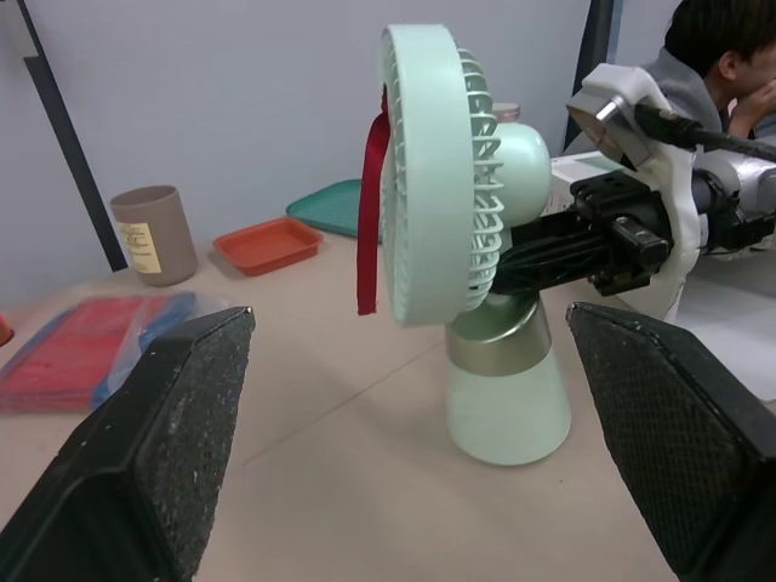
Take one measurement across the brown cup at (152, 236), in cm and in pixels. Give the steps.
Real size ~ 6.5 cm
Edge pixels: (126, 244), (188, 227)
Size in the image = sqrt((188 - 126)**2 + (244 - 227)**2) = 64 px
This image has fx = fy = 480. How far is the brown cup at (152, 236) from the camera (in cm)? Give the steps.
Depth = focal length * real size / size in the image = 480 * 6.5 / 64 = 48.8 cm
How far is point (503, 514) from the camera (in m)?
0.26
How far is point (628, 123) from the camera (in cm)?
21.7
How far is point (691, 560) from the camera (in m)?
0.07
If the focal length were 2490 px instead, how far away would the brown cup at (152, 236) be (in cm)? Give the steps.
Depth = focal length * real size / size in the image = 2490 * 6.5 / 64 = 252.9 cm
